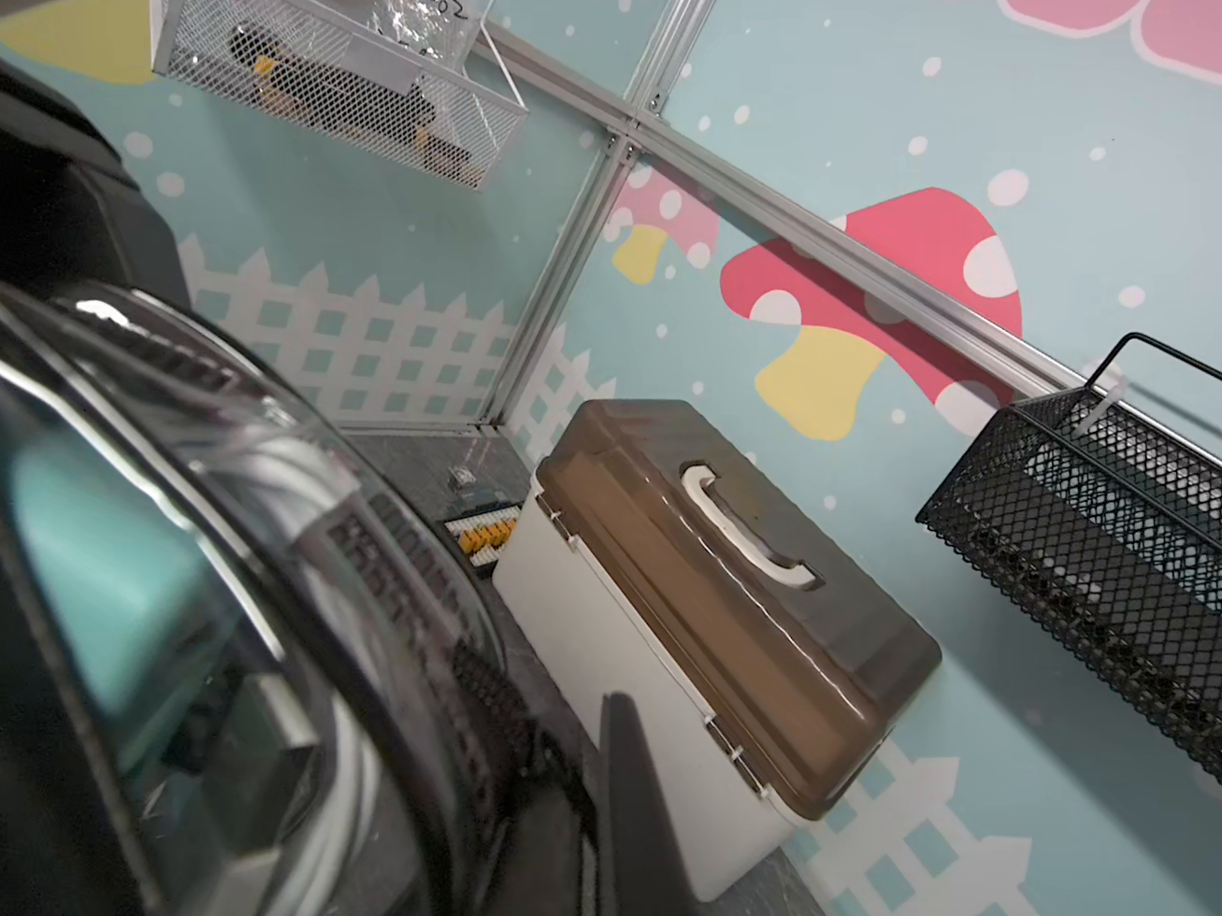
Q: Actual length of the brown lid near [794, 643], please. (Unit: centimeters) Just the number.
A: 31.5
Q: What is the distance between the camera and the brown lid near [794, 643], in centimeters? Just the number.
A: 42.3
